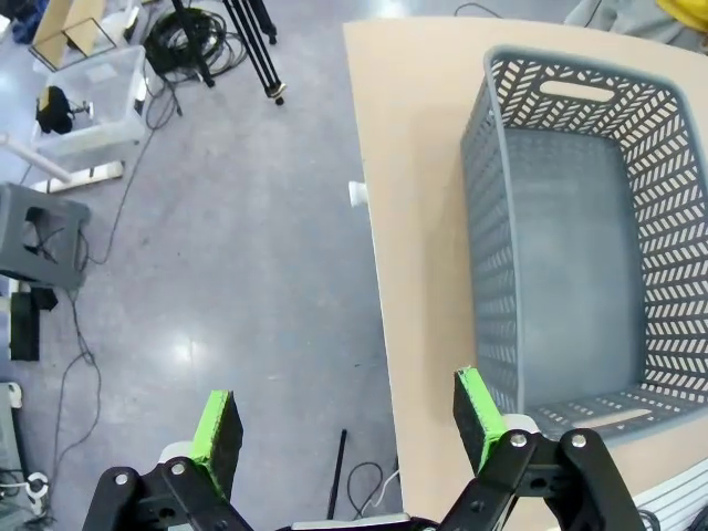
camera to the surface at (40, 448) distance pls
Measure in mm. 1172 millimetres
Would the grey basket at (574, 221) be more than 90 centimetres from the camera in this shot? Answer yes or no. no
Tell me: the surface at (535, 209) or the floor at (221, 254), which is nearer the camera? the surface at (535, 209)
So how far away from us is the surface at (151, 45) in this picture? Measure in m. 1.353 metres
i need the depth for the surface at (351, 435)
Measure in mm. 1174 millimetres
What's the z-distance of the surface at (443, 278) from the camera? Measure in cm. 36.6 centimetres
